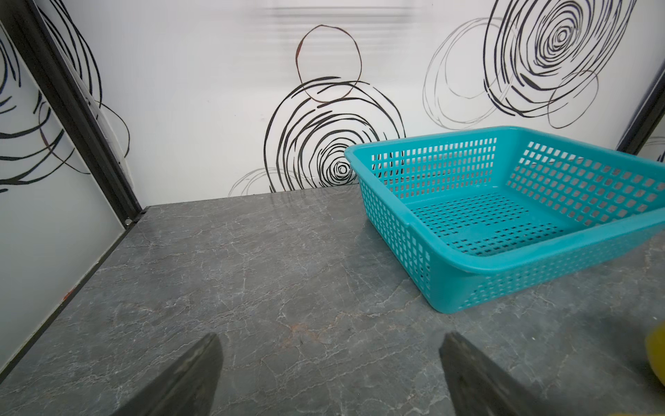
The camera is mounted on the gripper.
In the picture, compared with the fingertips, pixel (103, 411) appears lower.
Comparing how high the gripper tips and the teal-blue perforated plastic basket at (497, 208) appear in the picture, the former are lower.
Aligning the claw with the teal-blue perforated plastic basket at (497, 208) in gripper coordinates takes 29 cm to the right and 9 cm down.
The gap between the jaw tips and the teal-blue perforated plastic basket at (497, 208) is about 42 cm.
